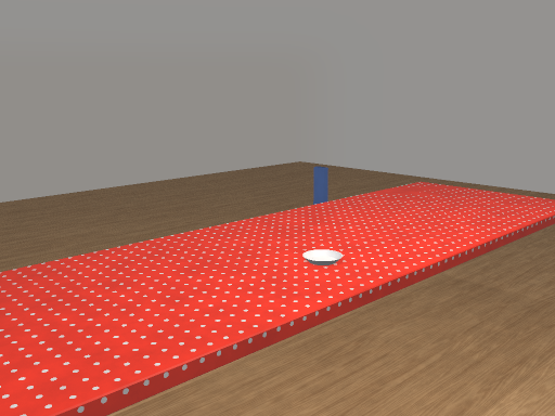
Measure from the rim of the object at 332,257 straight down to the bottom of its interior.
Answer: 0.4 inches
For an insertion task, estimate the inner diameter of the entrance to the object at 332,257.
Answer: 3.2 inches
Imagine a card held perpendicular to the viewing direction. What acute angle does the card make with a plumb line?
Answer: 12 deg
